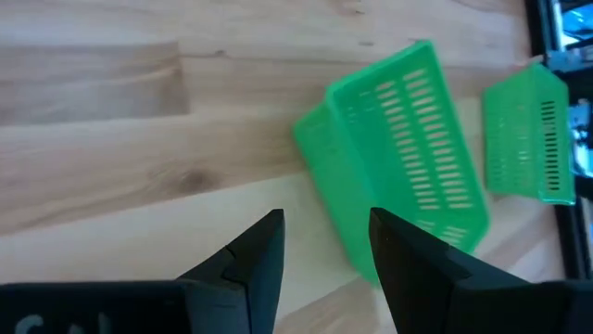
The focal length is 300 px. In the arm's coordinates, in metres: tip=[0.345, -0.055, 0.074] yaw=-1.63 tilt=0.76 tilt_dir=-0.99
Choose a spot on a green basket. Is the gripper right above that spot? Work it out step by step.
Green basket: at (525, 100)
Spot straight below the gripper: (231, 211)
Offset right in the picture ≈ 0.315 m
Offset up in the picture ≈ 0.110 m
Picture right, in the arm's axes = (cos(yaw), sin(yaw)) = (cos(-1.63), sin(-1.63)) = (-0.059, -0.998)
Picture up, in the arm's axes = (-sin(yaw), cos(yaw)) = (0.998, -0.059)
Move = offset right · picture right + offset up · picture up = 0.315 · (-0.059, -0.998) + 0.110 · (0.998, -0.059) = (0.091, -0.321) m
Goal = tip + move = (0.345, -0.055) + (0.091, -0.321) = (0.436, -0.376) m
Distance to move = √(0.091² + (-0.321)²) = 0.334 m
Lined up (within 0.02 m)? 0.334 ≥ 0.02, so no
